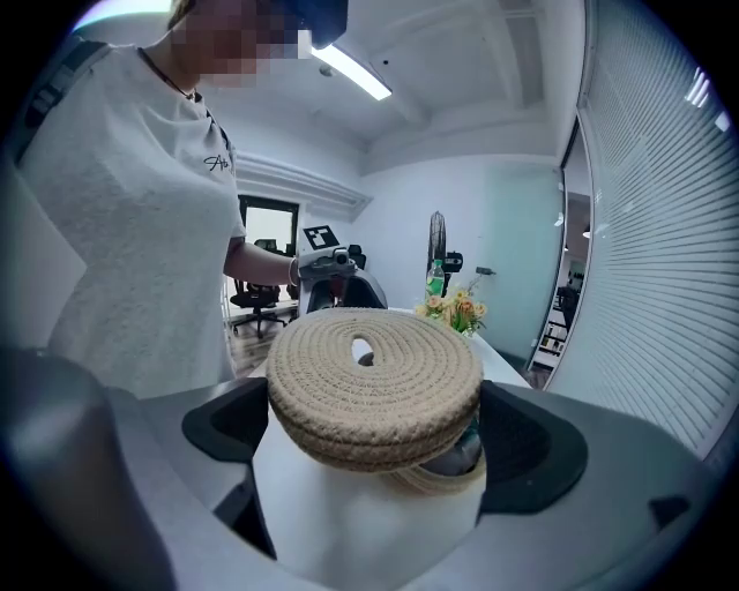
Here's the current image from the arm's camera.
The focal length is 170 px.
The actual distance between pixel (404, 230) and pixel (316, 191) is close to 1.55 metres.
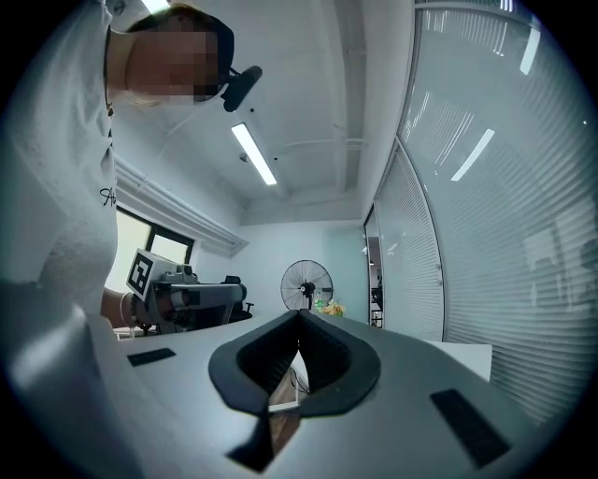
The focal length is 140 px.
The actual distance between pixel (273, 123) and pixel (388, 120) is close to 1.73 metres.
